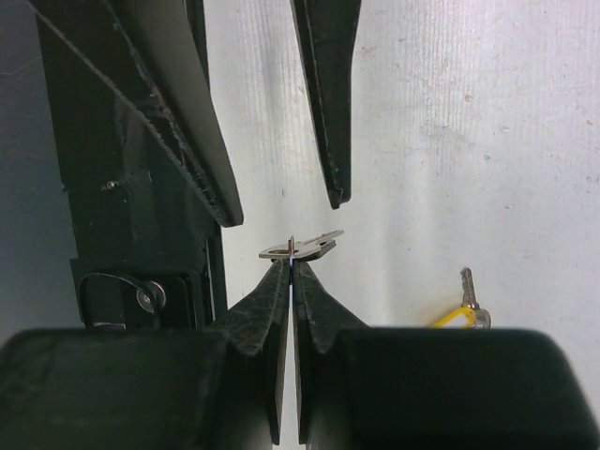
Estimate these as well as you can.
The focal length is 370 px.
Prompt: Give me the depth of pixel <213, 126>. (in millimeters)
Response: 108 millimeters.

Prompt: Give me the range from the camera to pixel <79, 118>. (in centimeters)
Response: 32.8 centimeters.

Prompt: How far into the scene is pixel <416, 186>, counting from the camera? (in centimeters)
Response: 27.2 centimeters.

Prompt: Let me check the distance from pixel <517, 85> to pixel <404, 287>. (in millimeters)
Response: 162 millimeters.

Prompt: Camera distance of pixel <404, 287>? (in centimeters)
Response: 28.7 centimeters.

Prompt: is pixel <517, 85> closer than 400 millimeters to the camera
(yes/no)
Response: Yes.

